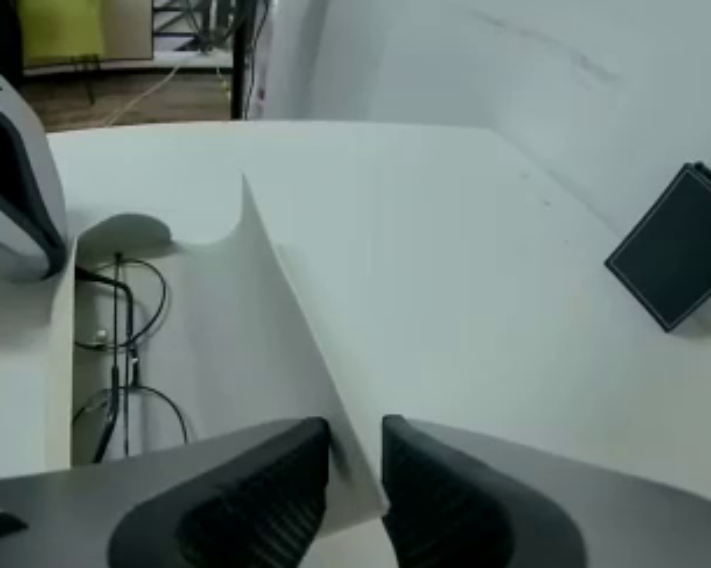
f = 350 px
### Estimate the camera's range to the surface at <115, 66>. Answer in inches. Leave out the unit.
78.6

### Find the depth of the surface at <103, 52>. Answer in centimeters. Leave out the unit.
161.0

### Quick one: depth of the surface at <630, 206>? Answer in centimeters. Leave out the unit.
33.1

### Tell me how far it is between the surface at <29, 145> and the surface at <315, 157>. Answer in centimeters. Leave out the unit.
21.9

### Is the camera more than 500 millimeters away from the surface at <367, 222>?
No.

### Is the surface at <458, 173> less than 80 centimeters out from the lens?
Yes.

